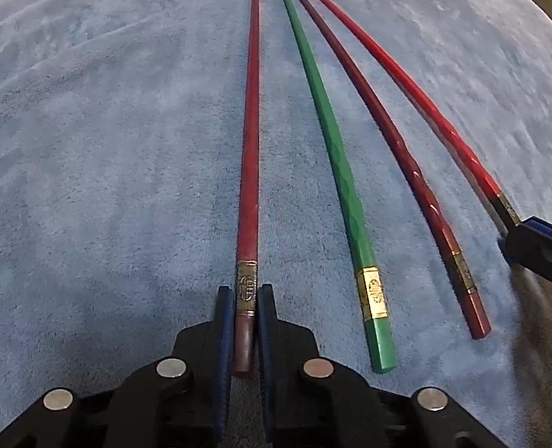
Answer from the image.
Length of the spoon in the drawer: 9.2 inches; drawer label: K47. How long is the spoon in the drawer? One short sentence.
The spoon in the drawer is 9.2 inches long.
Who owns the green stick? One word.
Unknown
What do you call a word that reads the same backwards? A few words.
A palindrome
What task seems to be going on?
A gripper seems to be picking up or handling chopsticks on a blue-grey surface.
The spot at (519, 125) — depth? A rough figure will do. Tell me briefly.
21cm from the camera.
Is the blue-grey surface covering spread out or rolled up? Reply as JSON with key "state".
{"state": "spread out"}
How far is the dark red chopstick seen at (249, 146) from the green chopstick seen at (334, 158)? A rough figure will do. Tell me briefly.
Roughly 4cm in a straight line.
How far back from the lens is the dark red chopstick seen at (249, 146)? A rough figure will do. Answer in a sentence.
That's 16cm.
